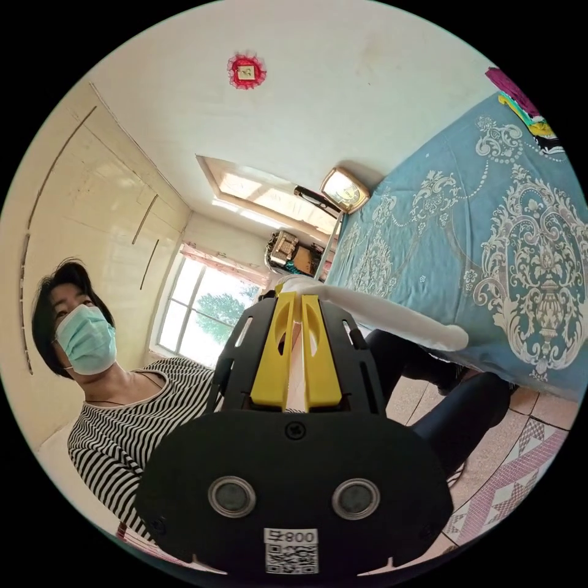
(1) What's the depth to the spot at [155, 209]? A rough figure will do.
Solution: From the viewpoint of this photo, the spot at [155, 209] is 2.3 metres away.
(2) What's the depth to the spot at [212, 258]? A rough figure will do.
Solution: From the viewpoint of this photo, the spot at [212, 258] is 3.6 metres away.
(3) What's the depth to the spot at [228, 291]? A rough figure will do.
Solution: From the viewpoint of this photo, the spot at [228, 291] is 4.0 metres away.
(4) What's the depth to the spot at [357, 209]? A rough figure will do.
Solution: From the viewpoint of this photo, the spot at [357, 209] is 1.4 metres away.
